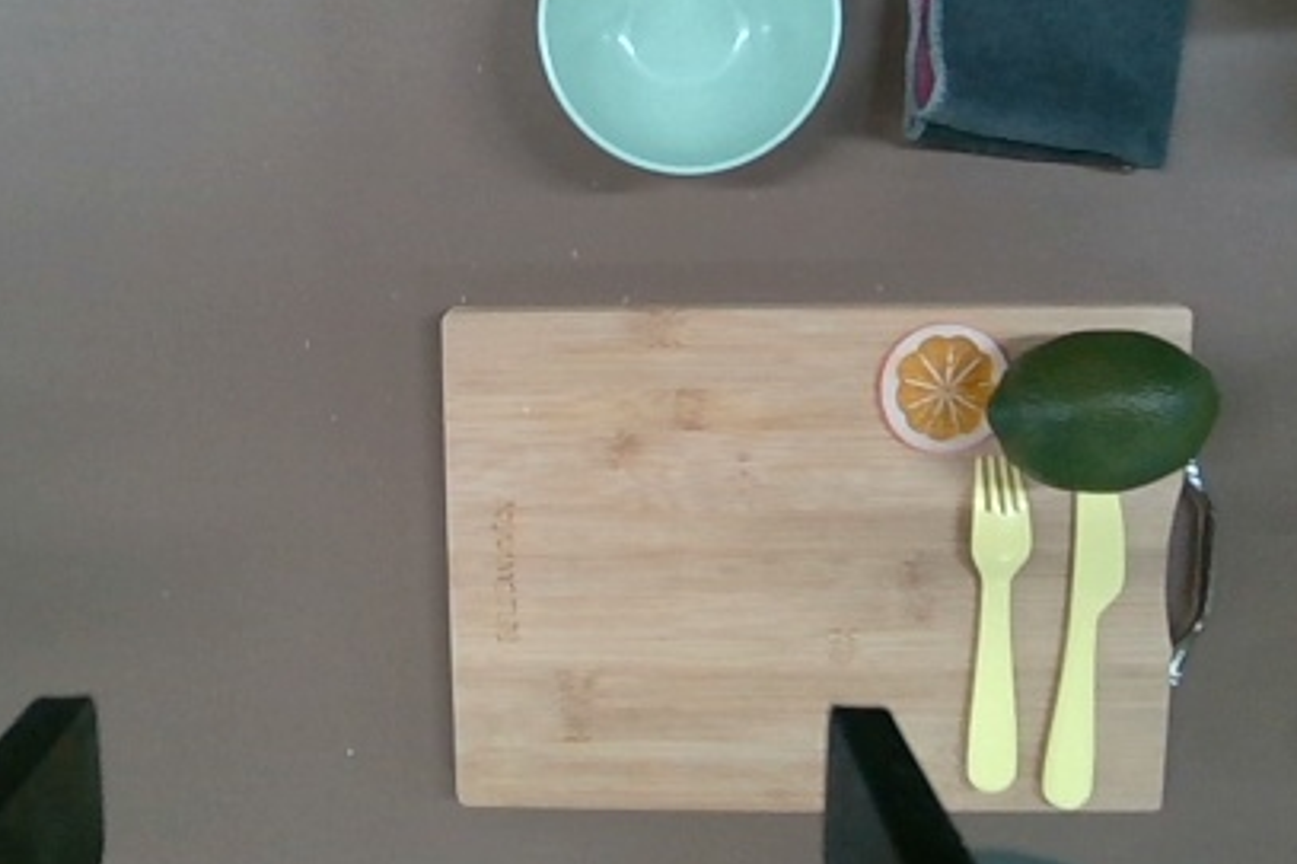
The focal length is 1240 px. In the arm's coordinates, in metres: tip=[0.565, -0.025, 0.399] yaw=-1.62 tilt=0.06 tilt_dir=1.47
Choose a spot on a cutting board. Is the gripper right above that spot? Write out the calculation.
Cutting board: at (699, 549)
Spot straight below the gripper: (577, 321)
Offset right in the picture ≈ 0.055 m
Offset up in the picture ≈ -0.105 m
Picture right, in the arm's axes = (cos(yaw), sin(yaw)) = (cos(-1.62), sin(-1.62)) = (-0.049, -0.999)
Picture up, in the arm's axes = (-sin(yaw), cos(yaw)) = (0.999, -0.049)
Move = offset right × picture right + offset up × picture up = 0.055 × (-0.049, -0.999) + (-0.105) × (0.999, -0.049) = (-0.108, -0.050) m
New position = tip + move = (0.565, -0.025) + (-0.108, -0.050) = (0.457, -0.075) m
Distance to move = √((-0.108)² + (-0.050)²) = 0.119 m
Lined up (within 0.02 m)? 0.119 ≥ 0.02, so no
